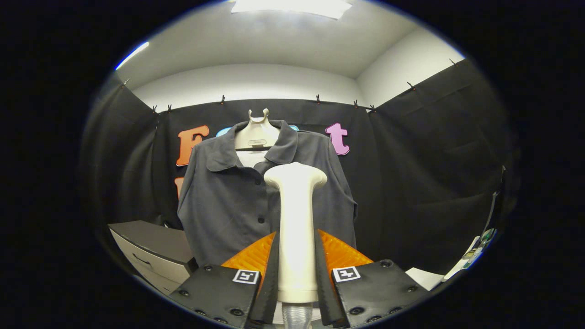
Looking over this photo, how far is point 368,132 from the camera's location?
1.122 m

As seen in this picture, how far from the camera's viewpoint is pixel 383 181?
1.040 metres

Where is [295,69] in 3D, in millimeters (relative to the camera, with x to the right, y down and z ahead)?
(-4, -1402, 1425)

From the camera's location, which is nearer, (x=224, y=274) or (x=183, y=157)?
(x=224, y=274)

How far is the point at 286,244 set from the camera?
11.0 cm

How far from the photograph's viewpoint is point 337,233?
29.9 centimetres

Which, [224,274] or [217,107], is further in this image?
[217,107]

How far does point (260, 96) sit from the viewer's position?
1213 mm

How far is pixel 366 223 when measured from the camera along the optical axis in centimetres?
95.5

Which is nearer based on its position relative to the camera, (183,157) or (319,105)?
(183,157)

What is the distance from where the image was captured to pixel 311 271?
0.277 feet

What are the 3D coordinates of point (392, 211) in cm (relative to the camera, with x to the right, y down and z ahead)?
(71.9, 35.0, 91.1)

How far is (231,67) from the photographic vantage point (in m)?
1.231

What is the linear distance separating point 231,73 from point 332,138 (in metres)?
1.393

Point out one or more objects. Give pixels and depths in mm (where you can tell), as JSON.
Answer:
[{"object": "pale hanger", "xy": [257, 133]}, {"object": "dark grey shirt", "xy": [224, 200], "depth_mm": 300}, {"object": "garment steamer", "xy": [297, 228], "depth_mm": 123}, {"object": "cabinet", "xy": [150, 246]}]

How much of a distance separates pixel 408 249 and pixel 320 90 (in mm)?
1876

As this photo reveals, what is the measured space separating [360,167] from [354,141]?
23.7 centimetres

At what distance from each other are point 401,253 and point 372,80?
2.083 metres
